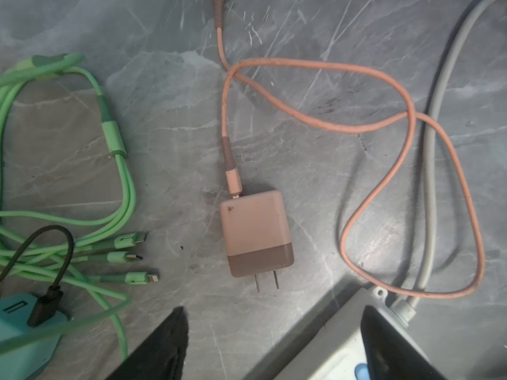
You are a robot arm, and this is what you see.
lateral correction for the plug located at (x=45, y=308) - left
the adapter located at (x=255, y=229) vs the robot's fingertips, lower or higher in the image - higher
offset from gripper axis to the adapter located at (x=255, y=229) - 1.1 centimetres to the left, 0.8 centimetres up
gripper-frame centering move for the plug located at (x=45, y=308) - 14.8 centimetres to the left, 3.9 centimetres down
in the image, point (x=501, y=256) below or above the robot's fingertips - above
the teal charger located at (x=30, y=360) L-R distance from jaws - 15.6 centimetres to the left
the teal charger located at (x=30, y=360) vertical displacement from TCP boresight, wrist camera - 6.6 centimetres down
